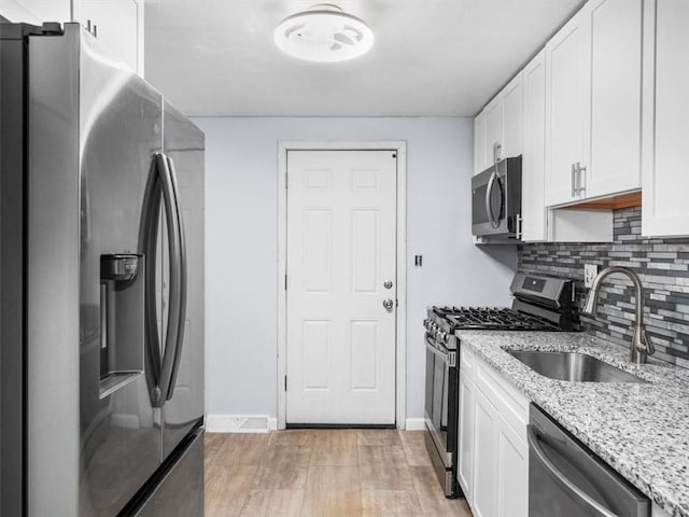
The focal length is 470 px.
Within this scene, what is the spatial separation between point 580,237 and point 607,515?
1544 millimetres

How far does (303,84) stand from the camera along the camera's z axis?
2.87 metres

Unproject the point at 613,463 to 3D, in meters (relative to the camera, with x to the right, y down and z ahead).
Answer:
(0.58, 0.44, 1.02)

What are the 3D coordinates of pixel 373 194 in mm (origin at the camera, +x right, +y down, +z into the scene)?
(216, -485, 3586)

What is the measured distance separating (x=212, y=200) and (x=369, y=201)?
118cm

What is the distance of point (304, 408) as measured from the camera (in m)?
3.60

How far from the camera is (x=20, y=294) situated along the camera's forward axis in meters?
0.95

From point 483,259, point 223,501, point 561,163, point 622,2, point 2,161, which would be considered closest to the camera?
point 2,161

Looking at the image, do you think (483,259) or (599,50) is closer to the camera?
(599,50)

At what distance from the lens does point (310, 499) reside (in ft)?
8.41

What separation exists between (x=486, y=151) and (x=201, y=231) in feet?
7.30

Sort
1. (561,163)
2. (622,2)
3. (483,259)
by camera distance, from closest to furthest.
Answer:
(622,2), (561,163), (483,259)

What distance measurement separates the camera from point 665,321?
189 centimetres

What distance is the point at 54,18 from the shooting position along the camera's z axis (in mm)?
1231

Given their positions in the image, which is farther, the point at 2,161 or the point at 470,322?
the point at 470,322

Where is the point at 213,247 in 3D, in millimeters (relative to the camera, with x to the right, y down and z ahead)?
(-985, -85, 3570)

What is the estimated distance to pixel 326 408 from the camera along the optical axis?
11.8ft

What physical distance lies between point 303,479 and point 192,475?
1.36m

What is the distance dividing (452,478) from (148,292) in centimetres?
204

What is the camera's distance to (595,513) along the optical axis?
3.45 feet

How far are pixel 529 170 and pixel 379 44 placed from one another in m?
0.99

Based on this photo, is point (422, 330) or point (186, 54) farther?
point (422, 330)

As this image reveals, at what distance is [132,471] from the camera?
1.17m
